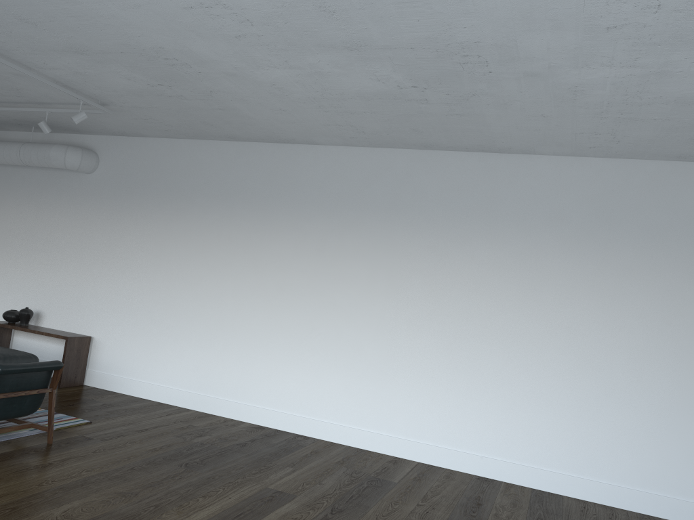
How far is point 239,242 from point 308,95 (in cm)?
244

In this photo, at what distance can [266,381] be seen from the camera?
22.2 ft

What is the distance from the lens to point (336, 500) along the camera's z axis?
463 cm

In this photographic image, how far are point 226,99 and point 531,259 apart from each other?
332 cm

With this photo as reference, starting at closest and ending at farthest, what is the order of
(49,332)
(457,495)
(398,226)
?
1. (457,495)
2. (398,226)
3. (49,332)

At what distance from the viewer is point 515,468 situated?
5767mm

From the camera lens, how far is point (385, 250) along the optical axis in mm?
6447

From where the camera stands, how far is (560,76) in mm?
4052

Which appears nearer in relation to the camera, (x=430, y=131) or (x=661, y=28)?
(x=661, y=28)

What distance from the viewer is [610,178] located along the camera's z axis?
5759mm

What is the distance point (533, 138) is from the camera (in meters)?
5.50

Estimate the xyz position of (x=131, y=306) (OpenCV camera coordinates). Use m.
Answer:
(-2.69, 0.58, 7.49)

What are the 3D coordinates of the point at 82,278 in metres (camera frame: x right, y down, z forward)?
(-3.43, 0.24, 7.80)

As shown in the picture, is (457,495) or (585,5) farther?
(457,495)

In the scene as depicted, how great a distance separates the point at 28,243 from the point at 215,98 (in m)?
4.22

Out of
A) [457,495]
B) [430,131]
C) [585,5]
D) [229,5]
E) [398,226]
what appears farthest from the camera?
[398,226]

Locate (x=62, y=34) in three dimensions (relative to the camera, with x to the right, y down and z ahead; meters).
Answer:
(-2.14, -1.70, 4.52)

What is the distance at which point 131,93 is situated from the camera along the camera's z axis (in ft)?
19.1

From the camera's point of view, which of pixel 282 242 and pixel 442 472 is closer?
pixel 442 472

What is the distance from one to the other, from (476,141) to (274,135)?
2.24 meters

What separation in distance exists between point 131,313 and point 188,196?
1.62m

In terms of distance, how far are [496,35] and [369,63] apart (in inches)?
40.0

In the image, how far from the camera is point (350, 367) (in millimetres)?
6447
